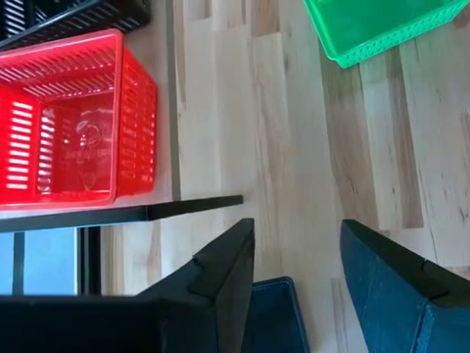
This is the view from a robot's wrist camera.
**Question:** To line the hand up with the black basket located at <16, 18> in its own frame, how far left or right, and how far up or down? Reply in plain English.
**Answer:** The sideways and vertical offset from the gripper's axis to the black basket located at <16, 18> is 26.1 cm to the left and 9.8 cm up.

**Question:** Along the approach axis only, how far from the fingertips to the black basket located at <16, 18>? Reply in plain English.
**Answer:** It's 24.2 cm.

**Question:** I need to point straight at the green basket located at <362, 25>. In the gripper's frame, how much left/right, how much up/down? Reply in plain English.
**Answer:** The sideways and vertical offset from the gripper's axis to the green basket located at <362, 25> is 9.1 cm to the right and 9.8 cm up.

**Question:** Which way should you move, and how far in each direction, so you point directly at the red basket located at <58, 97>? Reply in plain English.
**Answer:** About 20.4 cm to the left and 2.8 cm up.

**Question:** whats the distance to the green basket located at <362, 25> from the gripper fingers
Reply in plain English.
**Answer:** Distance is 33.5 cm.

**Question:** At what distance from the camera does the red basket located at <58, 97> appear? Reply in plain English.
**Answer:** About 28.0 cm.

